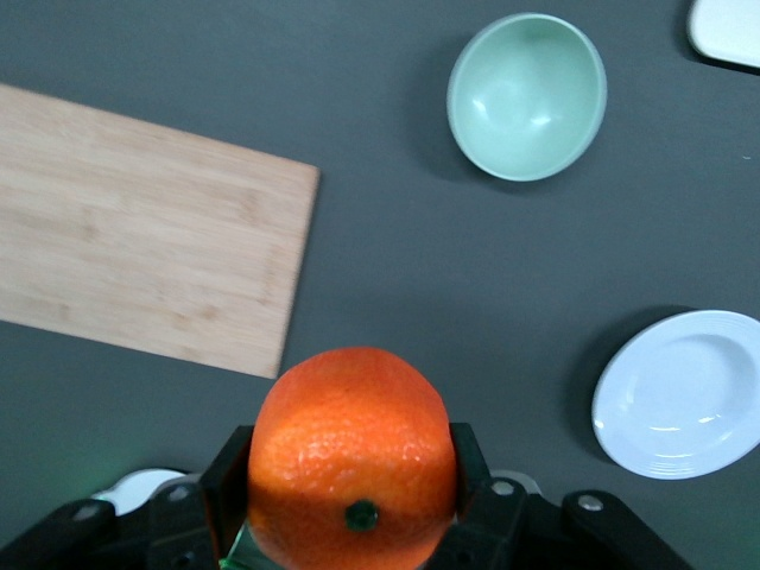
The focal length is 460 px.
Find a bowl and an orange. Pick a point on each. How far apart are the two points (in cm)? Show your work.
Bowl: pixel (526, 100), depth ~ 43.2 cm
Orange: pixel (352, 463), depth ~ 11.8 cm
Gap across the image ~ 26.6 cm
Depth gap = 43.2 - 11.8 = 31.4 cm
Distance = sqrt(gap across the image**2 + depth gap**2) = sqrt(26.6**2 + 31.4**2) = 41.2 cm
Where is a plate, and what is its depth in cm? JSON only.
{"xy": [677, 397], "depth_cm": 53.9}
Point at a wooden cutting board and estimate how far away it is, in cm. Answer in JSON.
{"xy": [151, 238], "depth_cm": 46.5}
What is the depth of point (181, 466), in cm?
56.5
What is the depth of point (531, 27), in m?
0.390
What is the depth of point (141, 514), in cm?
11.2
